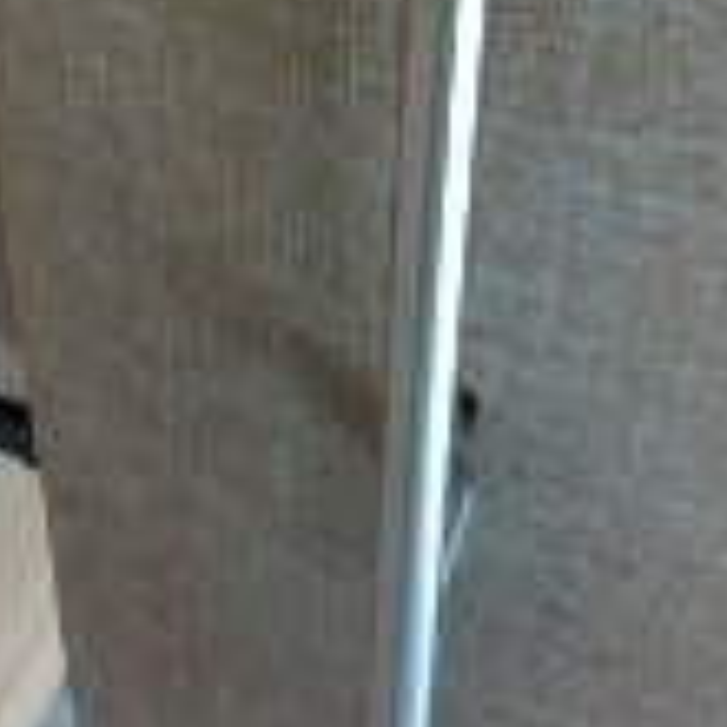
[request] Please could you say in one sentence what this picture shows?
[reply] It shows a close-up of a shiny metal bar in front of a brownish-grey, woven-looking surface.
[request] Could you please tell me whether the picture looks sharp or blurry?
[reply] Somewhat blurry.
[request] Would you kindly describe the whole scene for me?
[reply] A brownish-grey surface with a woven, fabric-like texture fills most of the view, and a shiny silver bar runs down in front of it. A soft shadow falls on the surface to the left of the bar, and a small dark spot sits just to its right. At the lower left edge, a pale wood-coloured surface and a bit of something black can be seen.
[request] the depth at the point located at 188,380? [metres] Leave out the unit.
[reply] 0.173
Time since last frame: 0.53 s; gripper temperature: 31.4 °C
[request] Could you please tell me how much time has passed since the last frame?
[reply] It has been 0.53 s since the last frame.
